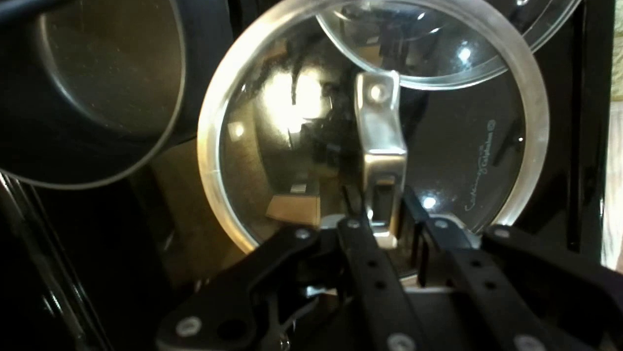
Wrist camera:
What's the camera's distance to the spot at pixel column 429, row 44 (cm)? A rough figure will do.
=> 17 cm.
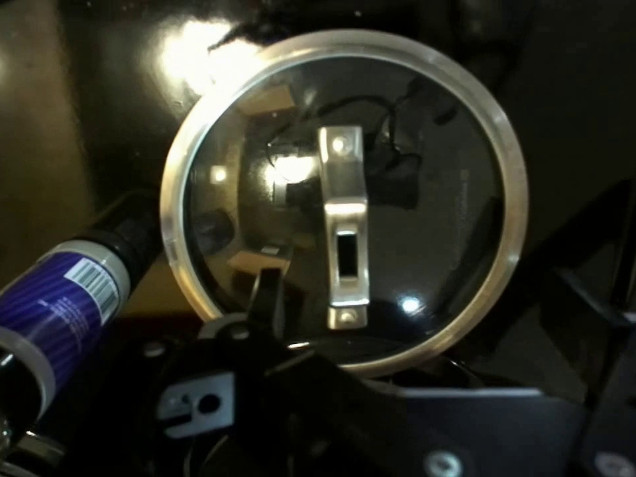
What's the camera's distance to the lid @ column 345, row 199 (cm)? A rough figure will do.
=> 21 cm.
